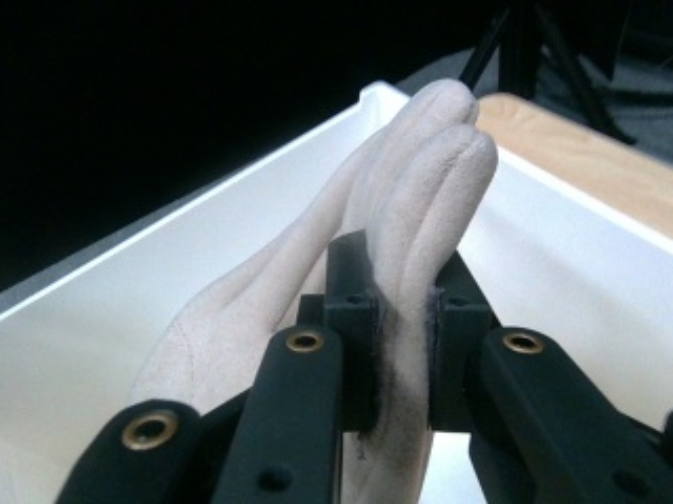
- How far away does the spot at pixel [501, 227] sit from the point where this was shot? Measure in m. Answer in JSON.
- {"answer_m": 0.229}
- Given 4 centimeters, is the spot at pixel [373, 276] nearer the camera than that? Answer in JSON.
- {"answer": false}
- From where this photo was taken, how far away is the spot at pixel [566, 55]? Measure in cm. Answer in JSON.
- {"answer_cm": 119.1}
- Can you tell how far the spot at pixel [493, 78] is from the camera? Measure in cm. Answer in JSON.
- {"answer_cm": 142.7}
